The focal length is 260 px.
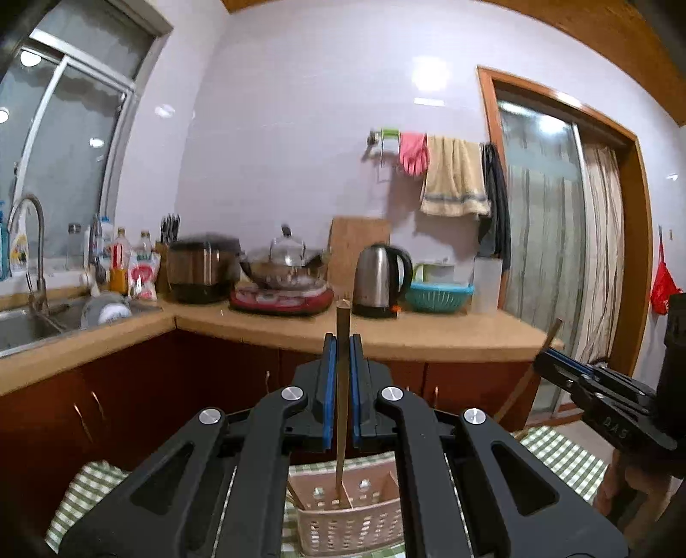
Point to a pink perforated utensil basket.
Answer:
(352,521)

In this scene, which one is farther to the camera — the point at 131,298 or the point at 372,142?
the point at 372,142

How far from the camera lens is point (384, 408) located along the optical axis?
75 millimetres

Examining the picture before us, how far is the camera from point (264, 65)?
1142mm

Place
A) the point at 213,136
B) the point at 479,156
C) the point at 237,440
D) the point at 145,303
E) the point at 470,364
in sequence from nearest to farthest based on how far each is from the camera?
the point at 237,440, the point at 470,364, the point at 145,303, the point at 479,156, the point at 213,136

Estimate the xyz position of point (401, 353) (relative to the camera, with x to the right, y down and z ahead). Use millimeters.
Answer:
(133, 174, 578)

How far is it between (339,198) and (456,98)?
32.07 inches

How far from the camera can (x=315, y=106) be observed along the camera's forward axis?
1.123m

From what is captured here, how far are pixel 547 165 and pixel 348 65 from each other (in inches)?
53.08

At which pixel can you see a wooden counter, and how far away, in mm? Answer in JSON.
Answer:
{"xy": [428, 335], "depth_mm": 647}

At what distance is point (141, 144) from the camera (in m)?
0.913

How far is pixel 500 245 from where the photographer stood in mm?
957

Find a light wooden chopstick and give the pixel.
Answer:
[341, 386]

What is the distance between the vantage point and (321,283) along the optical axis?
3.106 feet

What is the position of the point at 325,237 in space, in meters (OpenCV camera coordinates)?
(-0.082, -0.176, 1.166)

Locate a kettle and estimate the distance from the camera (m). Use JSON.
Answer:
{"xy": [377, 279], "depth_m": 0.795}

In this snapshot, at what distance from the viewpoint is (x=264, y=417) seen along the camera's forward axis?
0.218ft

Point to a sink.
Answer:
(25,326)

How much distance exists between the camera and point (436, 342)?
594 millimetres

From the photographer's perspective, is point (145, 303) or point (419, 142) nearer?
point (145, 303)

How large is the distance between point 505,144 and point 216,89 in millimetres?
1806

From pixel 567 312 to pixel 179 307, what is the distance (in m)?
2.064
